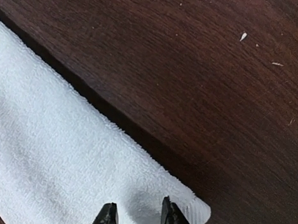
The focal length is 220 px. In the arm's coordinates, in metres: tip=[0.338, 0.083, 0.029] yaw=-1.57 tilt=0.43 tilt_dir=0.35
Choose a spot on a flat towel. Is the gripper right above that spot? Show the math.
Flat towel: at (26, 125)
Spot straight below the gripper: (143, 201)
Error right in the image: about -0.069 m
Error up in the image: about 0.039 m
Image right, in the arm's axes = (cos(yaw), sin(yaw)) = (cos(-1.57), sin(-1.57)) = (0.001, -1.000)
Image up, in the arm's axes = (-sin(yaw), cos(yaw)) = (1.000, 0.001)
Move = error right * image right + error up * image up = -0.069 * (0.001, -1.000) + 0.039 * (1.000, 0.001) = (0.039, 0.069) m
Target = tip + move = (0.338, 0.083) + (0.039, 0.069) = (0.377, 0.152) m
Distance to move = sqrt(0.039^2 + 0.069^2) = 0.079 m
Lined up (within 0.02 m)? 0.079 >= 0.02, so no
